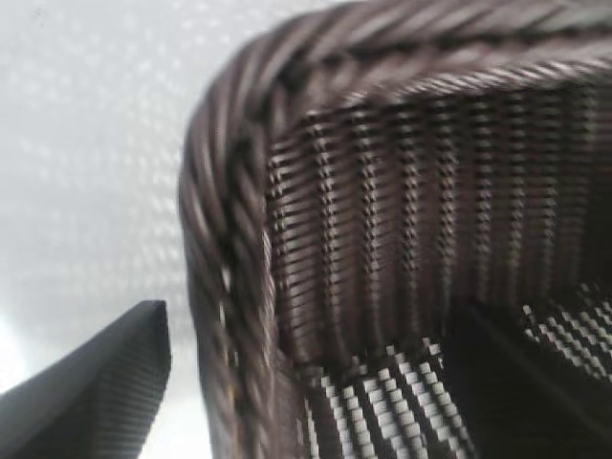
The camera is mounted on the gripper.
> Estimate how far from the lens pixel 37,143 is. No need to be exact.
192 mm
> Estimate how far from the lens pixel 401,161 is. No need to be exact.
237 mm
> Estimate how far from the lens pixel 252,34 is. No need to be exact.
211 mm
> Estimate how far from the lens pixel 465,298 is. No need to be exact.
257 mm
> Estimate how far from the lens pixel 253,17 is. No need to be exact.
210 mm
